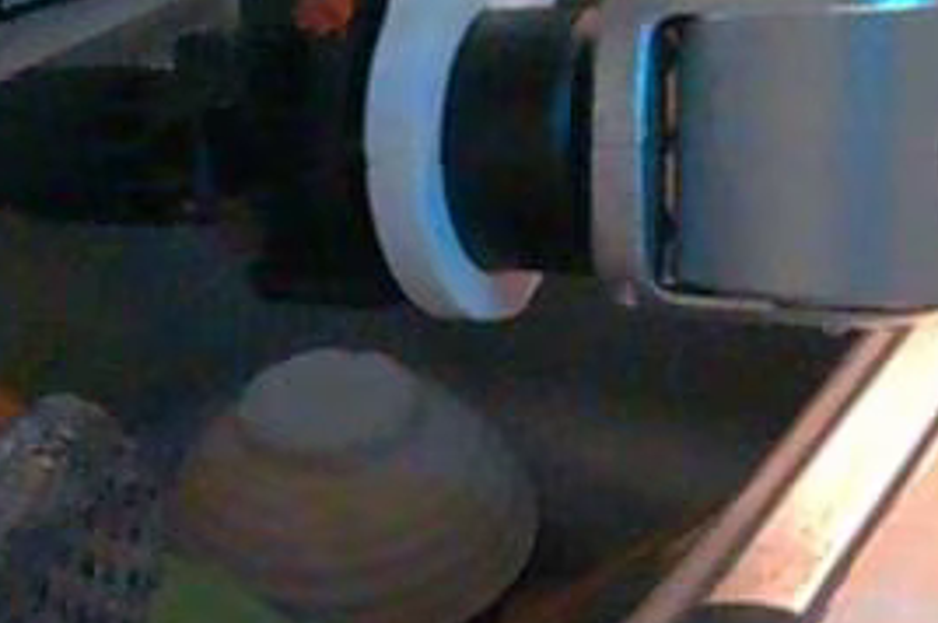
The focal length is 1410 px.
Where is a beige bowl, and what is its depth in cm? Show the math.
Pixel: (355, 502)
Edge pixels: (229, 400), (499, 600)
Size in the image = √((499 - 229)² + (600 - 400)²) = 336 px
Real size ≈ 13.5 cm
Distance = focal length × real size / size in the image = 1410 × 13.5 / 336 = 56.7 cm
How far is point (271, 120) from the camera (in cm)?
25.5
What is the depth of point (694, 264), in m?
0.229
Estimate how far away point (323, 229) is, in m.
0.258
